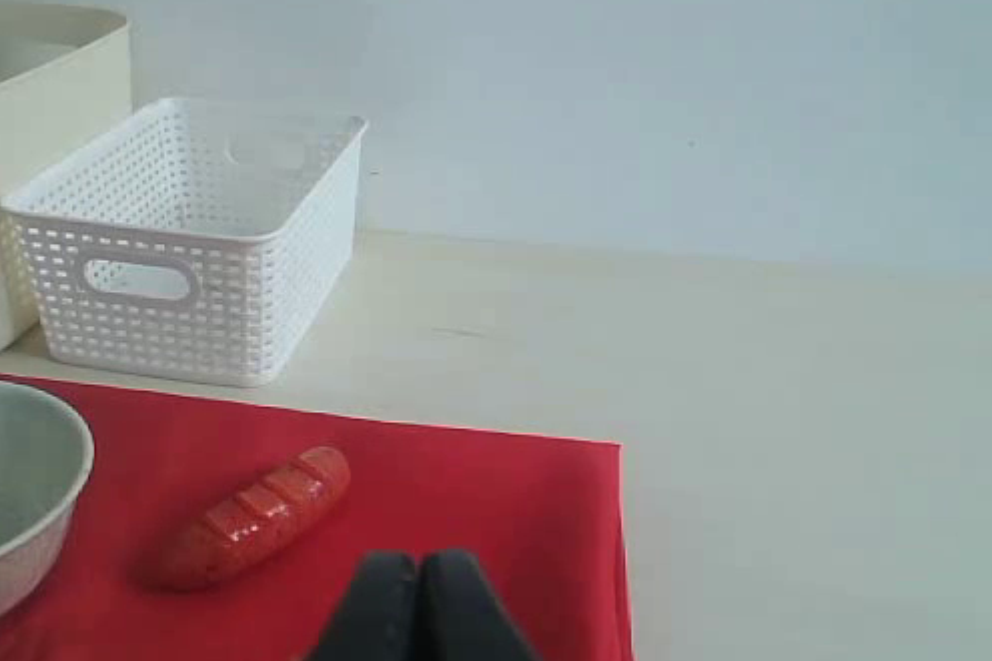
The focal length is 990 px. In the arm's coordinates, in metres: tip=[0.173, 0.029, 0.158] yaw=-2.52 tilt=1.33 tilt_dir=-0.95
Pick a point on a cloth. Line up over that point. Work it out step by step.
Cloth: at (455, 489)
Going straight down, the gripper lands: below the image
Gap right in the image ≈ 0.024 m
Gap up in the image ≈ 0.240 m
Image right, in the arm's axes = (cos(yaw), sin(yaw)) = (cos(-2.52), sin(-2.52)) = (-0.813, -0.582)
Image up, in the arm's axes = (-sin(yaw), cos(yaw)) = (0.582, -0.813)
Move = gap right × image right + gap up × image up = 0.024 × (-0.813, -0.582) + 0.240 × (0.582, -0.813) = (0.120, -0.209) m
Goal = tip + move = (0.173, 0.029) + (0.120, -0.209) = (0.293, -0.180) m
Length of the move = √(0.120² + (-0.209)²) = 0.241 m
Already lined up (within 0.02 m)? 0.241 ≥ 0.02, so no
